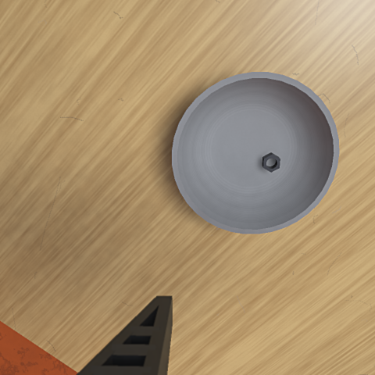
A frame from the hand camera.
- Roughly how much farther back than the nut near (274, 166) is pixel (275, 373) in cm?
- 6.2 cm
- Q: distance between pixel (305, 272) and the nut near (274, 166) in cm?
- 8.3 cm
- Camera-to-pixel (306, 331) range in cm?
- 26.3 cm
